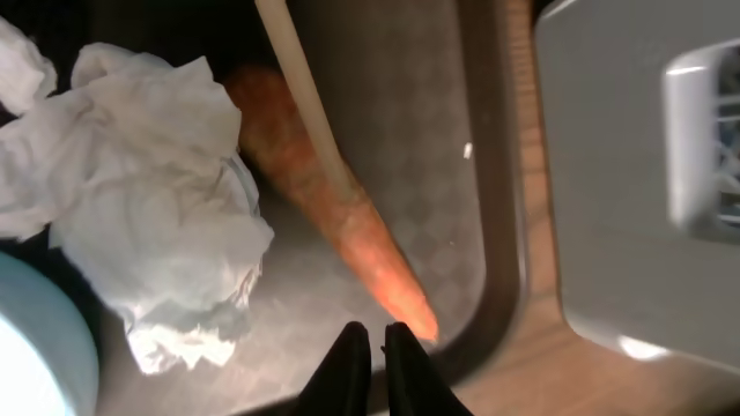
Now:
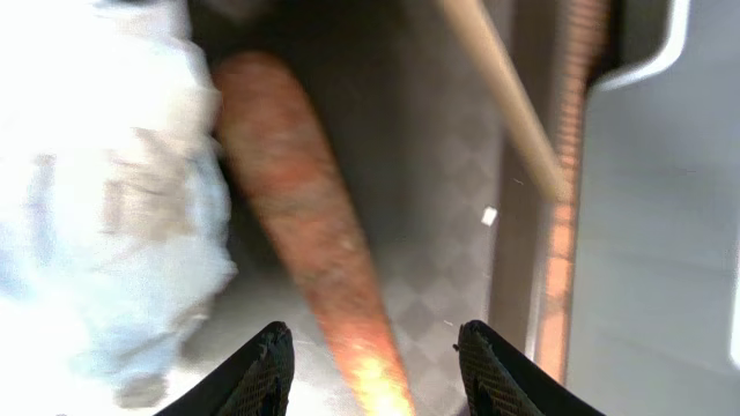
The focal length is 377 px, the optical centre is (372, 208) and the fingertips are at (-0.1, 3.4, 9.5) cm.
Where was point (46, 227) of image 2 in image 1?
[137, 230]
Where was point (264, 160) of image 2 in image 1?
[275, 148]
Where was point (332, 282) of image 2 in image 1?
[349, 227]
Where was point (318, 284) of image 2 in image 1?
[340, 232]
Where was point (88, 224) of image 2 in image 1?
[165, 222]
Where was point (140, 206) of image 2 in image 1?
[197, 200]
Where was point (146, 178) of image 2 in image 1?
[196, 180]
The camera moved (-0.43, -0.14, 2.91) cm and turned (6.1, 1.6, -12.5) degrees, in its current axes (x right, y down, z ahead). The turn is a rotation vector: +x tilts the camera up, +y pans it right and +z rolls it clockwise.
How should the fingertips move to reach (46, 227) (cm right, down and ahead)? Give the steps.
Same point in image 1: (137, 230)
Lens distortion: small
Without the rotation = (137, 230) rotated by (-6.1, -1.6, 12.5) degrees = (117, 217)
Shift in x = 117 - 46 = 71 px
Pixels from centre = 117 - 372 = -255 px
Depth = (focal length × move right - pixels from centre × move ahead) / shift = (377 × (-0.43) - (-255) × 2.91) / 71 = (-162.11 - (-742.05)) / 71 = 579.94 / 71 = 8.2 cm
Right of the camera = (x - centre x) × depth / focal length = (46 - 372) × 8.2 / 377 = -7.1 cm
Down from the camera = (y - centre y) × depth / focal length = (227 - 208) × 8.2 / 377 = 0.4 cm
Offset = (right, down, depth) - fingertips = (-7.1, 0.4, 8.2) - (-0.1, 3.4, 9.5) = (-7.0, -3.0, -1.3) cm
Between the fingers? no
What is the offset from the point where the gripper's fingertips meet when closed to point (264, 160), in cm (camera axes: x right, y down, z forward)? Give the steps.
Same point in image 1: (275, 148)
Lens distortion: small
Without the rotation = (275, 148) rotated by (-6.1, -1.6, 12.5) degrees = (276, 168)
Shift in x = 276 - 264 = 12 px
Pixels from centre = 276 - 372 = -96 px
Depth = (focal length × move right - pixels from centre × move ahead) / shift = (377 × (-0.43) - (-96) × 2.91) / 12 = (-162.11 - (-279.36)) / 12 = 117.25 / 12 = 9.8 cm
Right of the camera = (x - centre x) × depth / focal length = (264 - 372) × 9.8 / 377 = -2.8 cm
Down from the camera = (y - centre y) × depth / focal length = (160 - 208) × 9.8 / 377 = -1.2 cm
Offset = (right, down, depth) - fingertips = (-2.8, -1.2, 9.8) - (-0.1, 3.4, 9.5) = (-2.7, -4.6, 0.3) cm
Between the fingers? no
